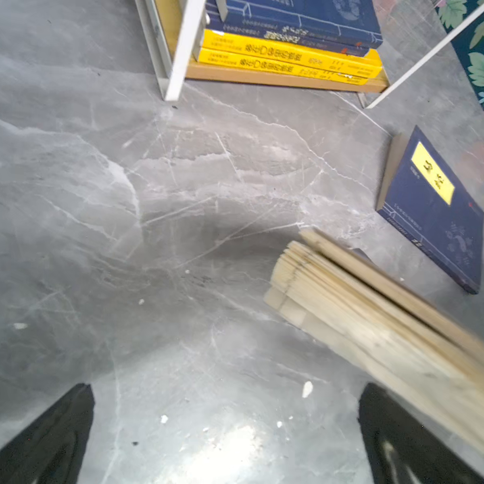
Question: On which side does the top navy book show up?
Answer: right

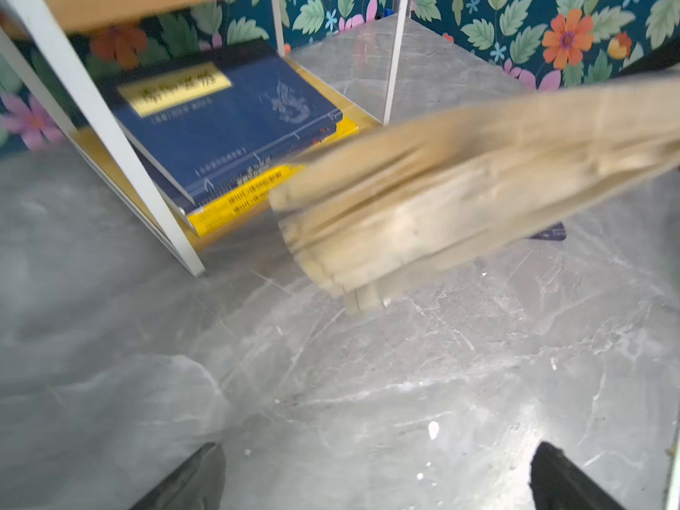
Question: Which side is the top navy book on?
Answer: left

